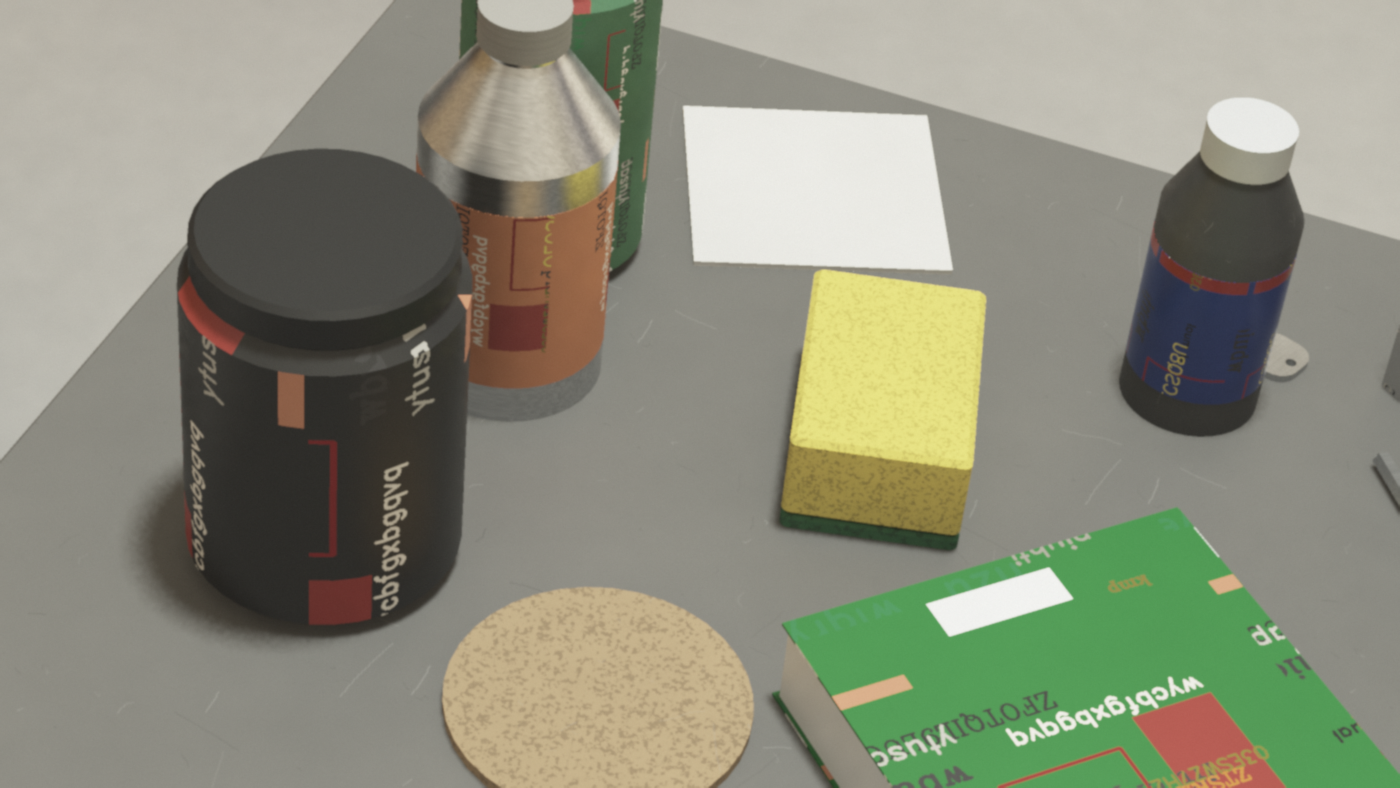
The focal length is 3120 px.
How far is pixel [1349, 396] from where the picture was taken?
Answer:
Roughly 43.4 inches
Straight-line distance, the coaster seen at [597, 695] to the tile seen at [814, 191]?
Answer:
Roughly 10.8 inches
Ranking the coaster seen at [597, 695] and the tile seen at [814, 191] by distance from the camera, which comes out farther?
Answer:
The tile
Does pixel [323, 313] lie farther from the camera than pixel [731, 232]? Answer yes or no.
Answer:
No
